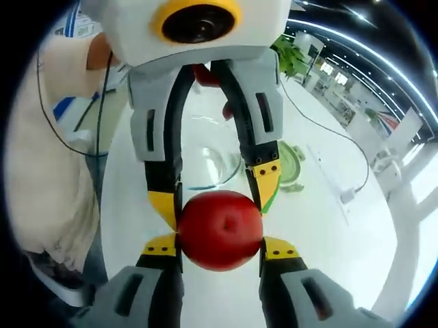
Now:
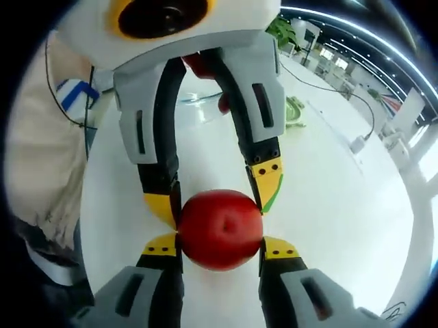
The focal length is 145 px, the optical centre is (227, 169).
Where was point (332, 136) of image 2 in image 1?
[326, 188]
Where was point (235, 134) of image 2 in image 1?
hidden
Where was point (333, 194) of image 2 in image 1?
[316, 250]
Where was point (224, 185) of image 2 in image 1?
hidden
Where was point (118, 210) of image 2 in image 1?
hidden
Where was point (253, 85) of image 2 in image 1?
moved
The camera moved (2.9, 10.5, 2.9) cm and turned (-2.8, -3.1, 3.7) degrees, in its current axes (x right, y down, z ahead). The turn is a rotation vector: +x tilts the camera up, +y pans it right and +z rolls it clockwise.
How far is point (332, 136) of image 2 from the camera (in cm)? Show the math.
In image 1: (326, 188)
Lens distortion: too large to triangulate
Depth by eye ≈ 29.5 cm
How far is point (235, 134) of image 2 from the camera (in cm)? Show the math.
In image 1: hidden, so can't triangulate
Depth by eye ≈ 22.9 cm
